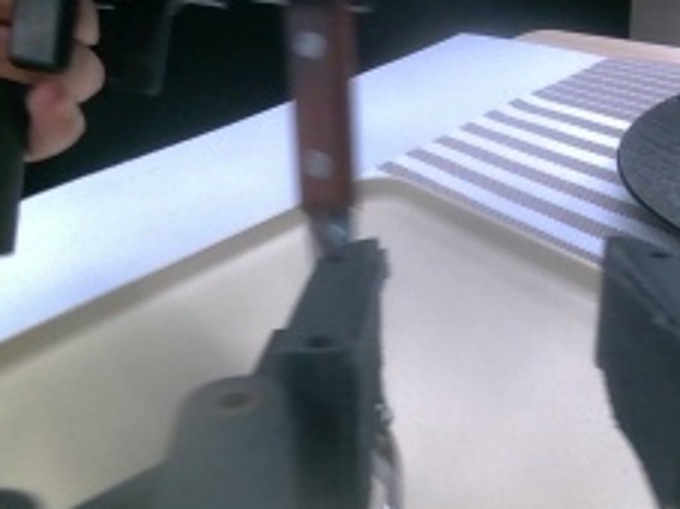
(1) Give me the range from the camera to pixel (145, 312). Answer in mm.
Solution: 318 millimetres
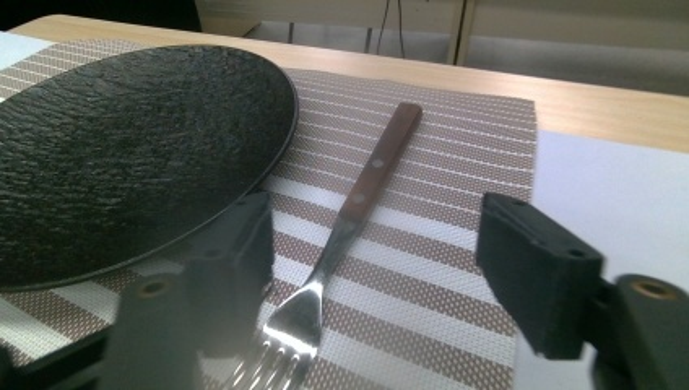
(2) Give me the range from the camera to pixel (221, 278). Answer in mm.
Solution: 70 millimetres
